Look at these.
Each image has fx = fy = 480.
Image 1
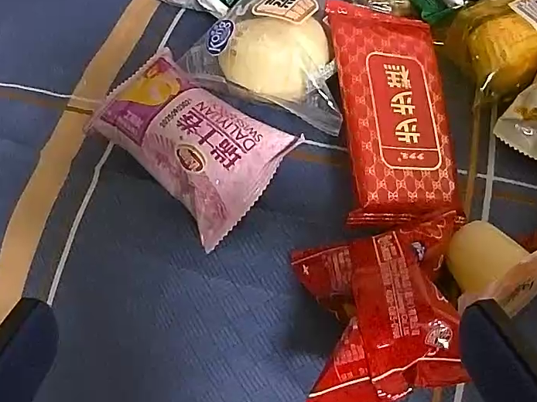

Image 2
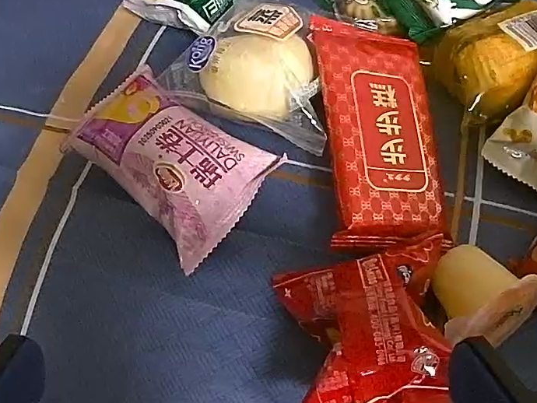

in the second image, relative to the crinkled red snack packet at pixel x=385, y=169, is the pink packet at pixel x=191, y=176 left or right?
left
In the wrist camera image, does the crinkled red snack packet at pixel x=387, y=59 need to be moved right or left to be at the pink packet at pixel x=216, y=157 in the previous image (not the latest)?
left
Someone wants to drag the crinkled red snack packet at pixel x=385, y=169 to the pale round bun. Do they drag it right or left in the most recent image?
left
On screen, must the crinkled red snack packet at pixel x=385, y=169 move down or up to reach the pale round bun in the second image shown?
up
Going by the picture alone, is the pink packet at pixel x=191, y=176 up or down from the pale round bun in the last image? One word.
down
